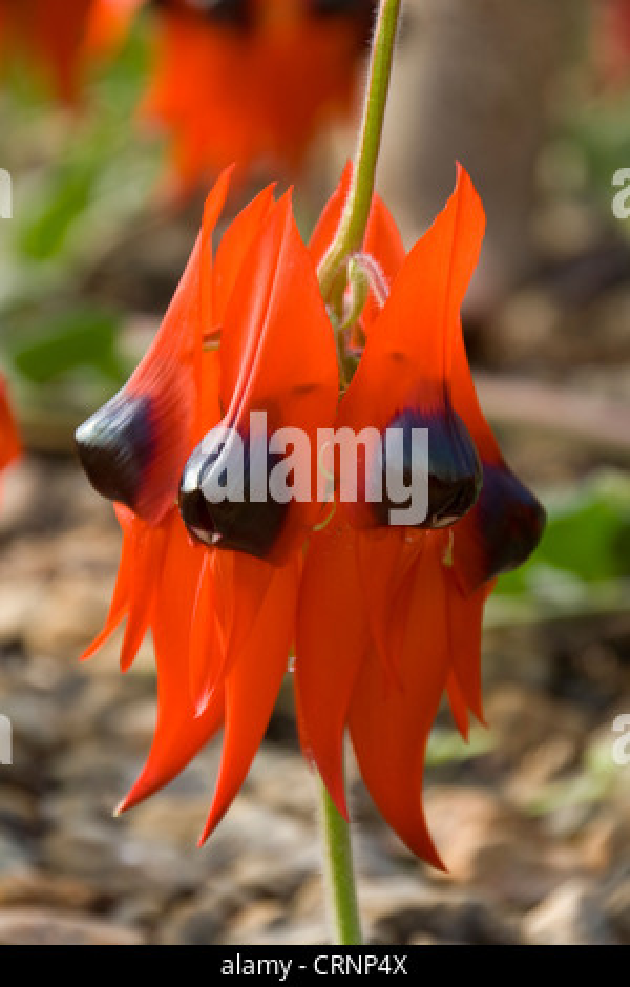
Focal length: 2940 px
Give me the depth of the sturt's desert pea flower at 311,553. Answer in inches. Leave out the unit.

15.3

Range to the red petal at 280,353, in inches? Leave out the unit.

15.0

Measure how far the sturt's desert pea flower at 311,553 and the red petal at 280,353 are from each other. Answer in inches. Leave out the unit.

1.1

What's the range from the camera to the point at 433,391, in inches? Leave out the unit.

15.0

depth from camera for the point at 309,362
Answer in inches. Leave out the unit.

15.1

